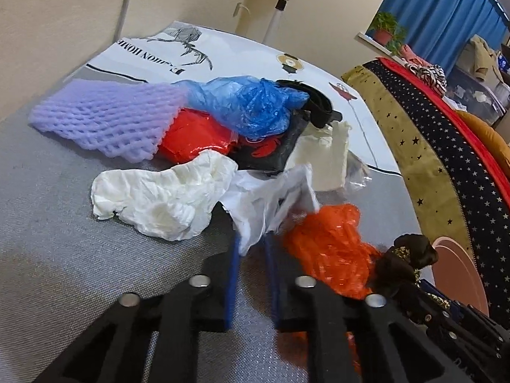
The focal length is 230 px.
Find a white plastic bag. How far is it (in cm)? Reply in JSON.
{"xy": [272, 198], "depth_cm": 13.1}
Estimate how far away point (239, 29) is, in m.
1.28
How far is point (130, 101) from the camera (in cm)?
16.2
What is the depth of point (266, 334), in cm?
11.8
